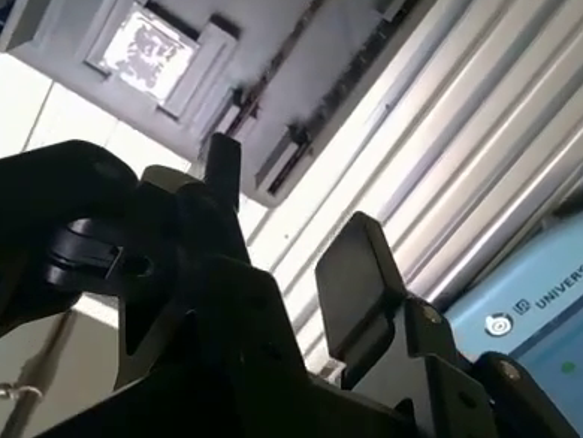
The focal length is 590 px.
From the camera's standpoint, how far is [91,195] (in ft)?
0.321

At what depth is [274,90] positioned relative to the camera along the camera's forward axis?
1.028 ft

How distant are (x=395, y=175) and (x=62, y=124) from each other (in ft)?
0.633

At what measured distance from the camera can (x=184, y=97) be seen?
0.306m

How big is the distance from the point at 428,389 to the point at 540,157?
29.0cm

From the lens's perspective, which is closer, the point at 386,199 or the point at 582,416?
the point at 386,199

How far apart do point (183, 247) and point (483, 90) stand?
0.265 metres

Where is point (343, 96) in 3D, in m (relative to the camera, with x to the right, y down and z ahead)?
(0.027, -0.065, 0.317)

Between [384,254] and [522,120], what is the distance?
23.2cm

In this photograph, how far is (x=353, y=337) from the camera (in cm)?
12.9

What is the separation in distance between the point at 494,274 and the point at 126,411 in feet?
1.033

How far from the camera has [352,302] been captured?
13.6cm

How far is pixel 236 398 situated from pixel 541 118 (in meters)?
0.314

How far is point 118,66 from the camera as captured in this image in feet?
0.967

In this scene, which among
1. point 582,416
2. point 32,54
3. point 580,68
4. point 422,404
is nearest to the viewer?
point 422,404

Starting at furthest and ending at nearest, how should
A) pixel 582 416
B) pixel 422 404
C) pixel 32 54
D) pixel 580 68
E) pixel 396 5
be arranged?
pixel 582 416 → pixel 580 68 → pixel 32 54 → pixel 396 5 → pixel 422 404

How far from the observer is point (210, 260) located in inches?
3.85

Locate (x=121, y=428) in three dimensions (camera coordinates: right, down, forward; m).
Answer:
(-0.020, 0.025, 0.068)

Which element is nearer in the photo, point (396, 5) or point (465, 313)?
point (396, 5)

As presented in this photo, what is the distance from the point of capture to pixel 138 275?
10.3 cm

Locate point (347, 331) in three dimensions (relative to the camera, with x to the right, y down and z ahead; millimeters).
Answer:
(12, 25, 131)

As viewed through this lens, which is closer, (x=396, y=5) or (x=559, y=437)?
(x=559, y=437)

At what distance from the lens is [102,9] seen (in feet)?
0.929
